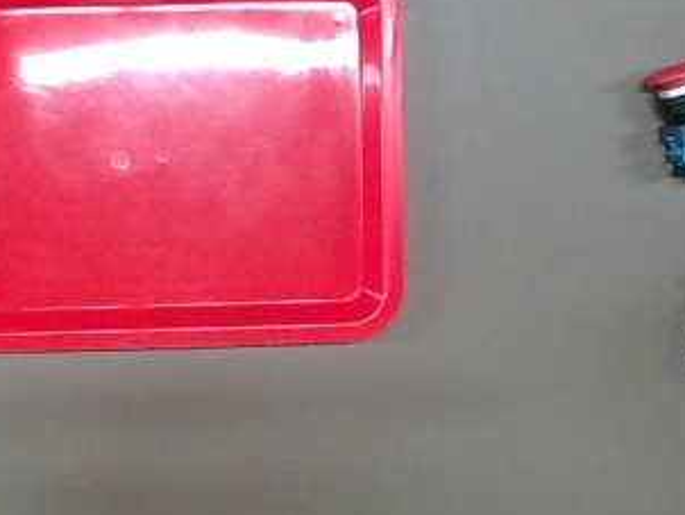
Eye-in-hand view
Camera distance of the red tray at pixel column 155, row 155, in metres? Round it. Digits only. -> 0.61
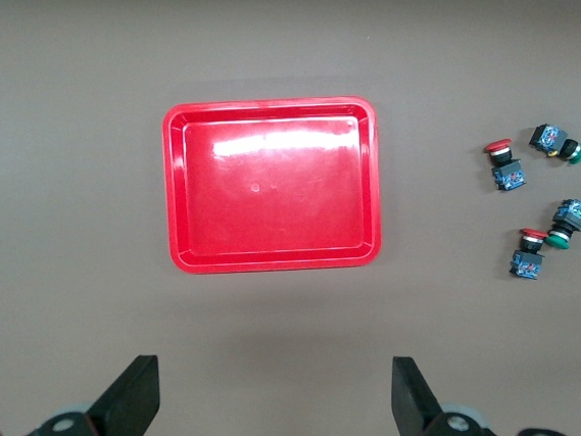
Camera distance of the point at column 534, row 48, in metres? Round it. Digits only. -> 0.63
